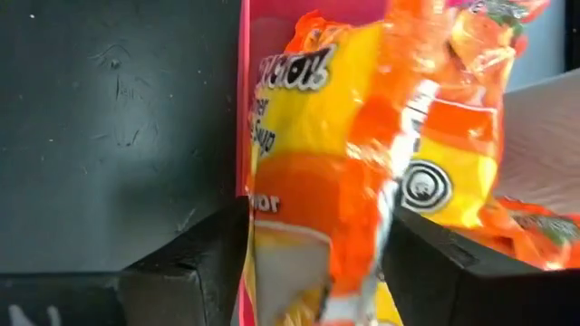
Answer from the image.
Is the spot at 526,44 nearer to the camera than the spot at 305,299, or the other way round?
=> spot at 305,299
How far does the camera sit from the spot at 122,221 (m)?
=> 0.170
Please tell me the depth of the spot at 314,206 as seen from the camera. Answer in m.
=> 0.074
